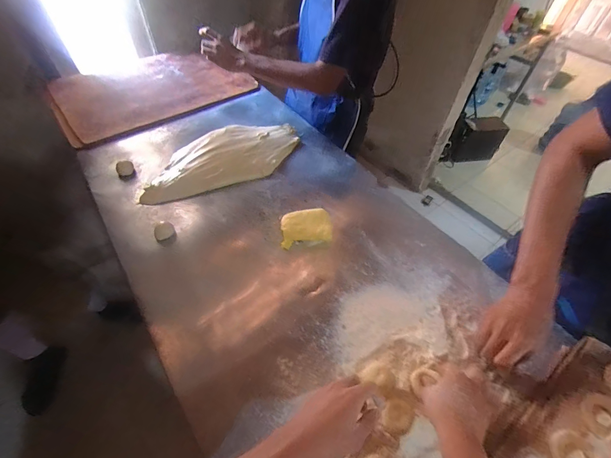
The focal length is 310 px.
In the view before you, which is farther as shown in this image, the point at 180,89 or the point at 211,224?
the point at 180,89

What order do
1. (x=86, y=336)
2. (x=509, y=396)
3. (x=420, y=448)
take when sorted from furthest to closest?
1. (x=86, y=336)
2. (x=509, y=396)
3. (x=420, y=448)

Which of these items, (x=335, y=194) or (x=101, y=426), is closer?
(x=335, y=194)

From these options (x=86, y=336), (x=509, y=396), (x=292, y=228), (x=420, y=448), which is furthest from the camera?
(x=86, y=336)

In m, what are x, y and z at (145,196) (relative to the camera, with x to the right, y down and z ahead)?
(-0.372, -0.076, 0.722)

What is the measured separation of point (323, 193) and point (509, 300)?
0.464 meters

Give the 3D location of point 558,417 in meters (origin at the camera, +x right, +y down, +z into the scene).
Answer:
(0.361, 0.269, 0.444)

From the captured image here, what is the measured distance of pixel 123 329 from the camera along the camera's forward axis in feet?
4.412

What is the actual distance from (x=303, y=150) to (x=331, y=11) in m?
0.343

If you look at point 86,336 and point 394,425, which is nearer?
point 394,425

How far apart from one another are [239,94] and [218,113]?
17.2 cm

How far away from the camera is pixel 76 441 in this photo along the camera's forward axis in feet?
4.323

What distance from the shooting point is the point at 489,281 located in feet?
2.109

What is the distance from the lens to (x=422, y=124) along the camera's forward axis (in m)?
1.826

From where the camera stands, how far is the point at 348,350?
0.552 metres

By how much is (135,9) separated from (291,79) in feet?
2.099

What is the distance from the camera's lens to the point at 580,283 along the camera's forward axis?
0.558 meters

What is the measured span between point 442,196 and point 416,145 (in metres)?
0.433

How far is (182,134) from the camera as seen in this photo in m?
0.901

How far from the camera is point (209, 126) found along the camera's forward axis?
3.054 ft

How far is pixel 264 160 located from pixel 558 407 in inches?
29.24

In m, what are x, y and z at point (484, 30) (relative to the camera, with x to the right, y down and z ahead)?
(0.784, -0.873, 1.360)

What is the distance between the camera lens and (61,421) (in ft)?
4.219
